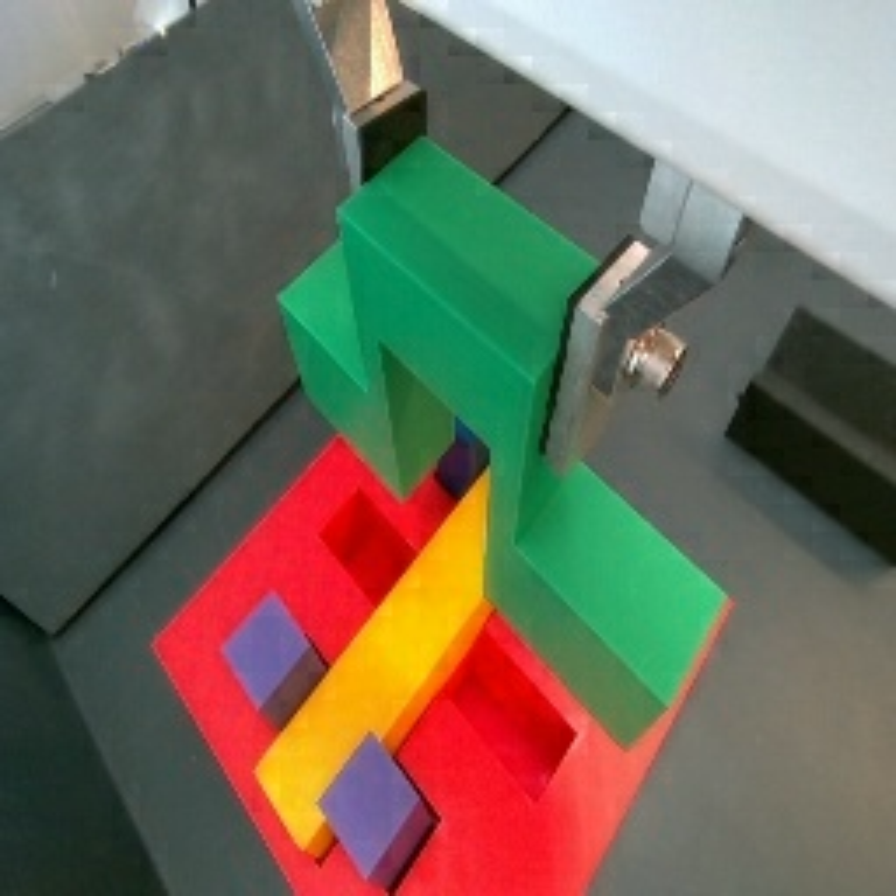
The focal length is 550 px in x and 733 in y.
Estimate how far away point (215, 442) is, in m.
0.416
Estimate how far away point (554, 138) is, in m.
0.564
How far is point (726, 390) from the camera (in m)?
0.418
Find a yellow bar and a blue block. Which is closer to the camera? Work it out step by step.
Yellow bar: pixel (418, 635), depth ≈ 27.3 cm
Blue block: pixel (271, 659), depth ≈ 24.6 cm
Comparison: 24.6 < 27.3
Answer: blue block
